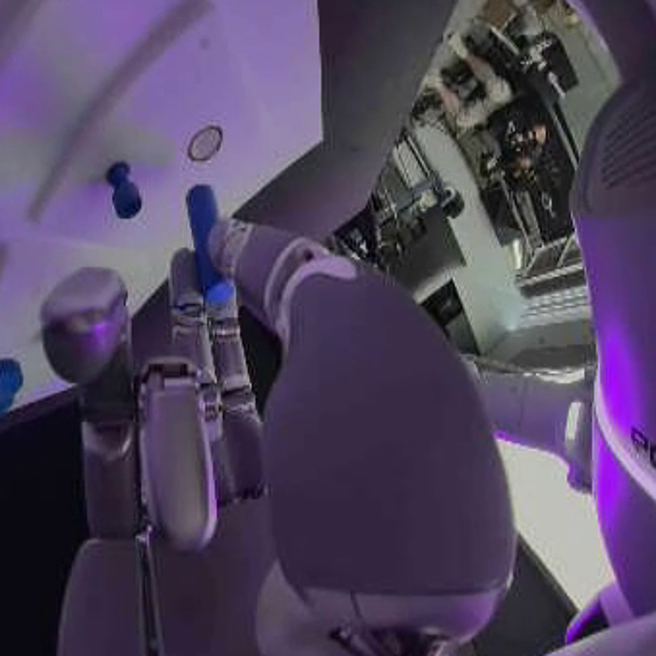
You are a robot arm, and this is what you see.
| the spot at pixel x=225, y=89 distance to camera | 106 mm |
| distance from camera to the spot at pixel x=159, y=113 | 85 mm |
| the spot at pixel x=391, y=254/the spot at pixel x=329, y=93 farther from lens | the spot at pixel x=391, y=254 |
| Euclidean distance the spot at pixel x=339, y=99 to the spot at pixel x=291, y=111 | 53 mm |
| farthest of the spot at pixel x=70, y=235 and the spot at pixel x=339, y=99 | the spot at pixel x=339, y=99 |
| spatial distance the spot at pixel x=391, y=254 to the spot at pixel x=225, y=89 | 1425 mm |
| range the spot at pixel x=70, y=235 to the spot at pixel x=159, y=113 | 72 mm |
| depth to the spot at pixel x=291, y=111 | 158 mm |
